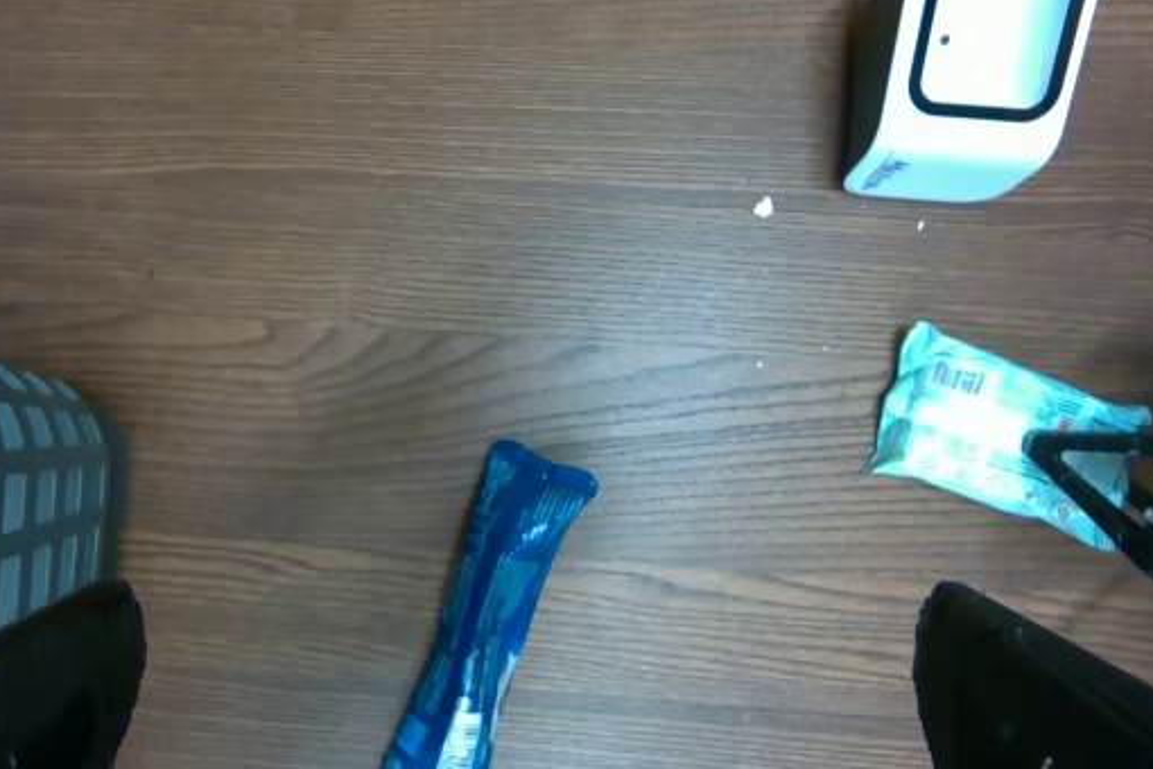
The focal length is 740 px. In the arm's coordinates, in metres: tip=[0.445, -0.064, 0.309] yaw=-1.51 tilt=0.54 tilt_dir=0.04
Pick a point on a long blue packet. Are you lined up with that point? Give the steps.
Long blue packet: pixel (539, 494)
Spot straight below the gripper: (509, 478)
Offset right in the picture ≈ 0.015 m
Offset up in the picture ≈ -0.008 m
Picture right, in the arm's axes = (cos(yaw), sin(yaw)) = (cos(-1.51), sin(-1.51)) = (0.061, -0.998)
Picture up, in the arm's axes = (-sin(yaw), cos(yaw)) = (0.998, 0.061)
Move = offset right × picture right + offset up × picture up = 0.015 × (0.061, -0.998) + (-0.008) × (0.998, 0.061) = (-0.007, -0.015) m
Target = tip + move = (0.445, -0.064) + (-0.007, -0.015) = (0.438, -0.079) m
Distance to move = √((-0.007)² + (-0.015)²) = 0.017 m
Lined up (within 0.02 m)? 0.017 < 0.02, so yes
